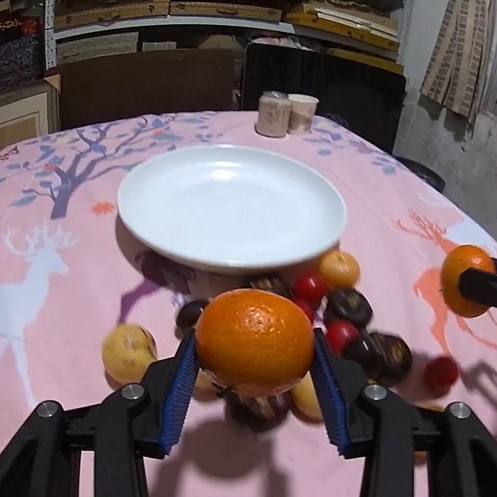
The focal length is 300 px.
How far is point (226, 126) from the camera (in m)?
0.583
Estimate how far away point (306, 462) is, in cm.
15.4
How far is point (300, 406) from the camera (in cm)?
17.0
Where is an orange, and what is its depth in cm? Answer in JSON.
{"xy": [253, 336], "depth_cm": 9.4}
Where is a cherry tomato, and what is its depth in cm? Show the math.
Pixel: (309, 288)
Opposite edges: (297, 278), (324, 296)
Apparent size = √((324 − 297)² + (296 − 278)²) = 32 px
True size ≈ 2.7 cm
Distance = focal length × true size / apparent size = 300 × 2.7 / 32 = 25.3 cm
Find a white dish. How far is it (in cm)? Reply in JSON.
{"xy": [221, 208], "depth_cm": 33.7}
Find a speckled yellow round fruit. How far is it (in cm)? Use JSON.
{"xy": [128, 346], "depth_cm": 16.6}
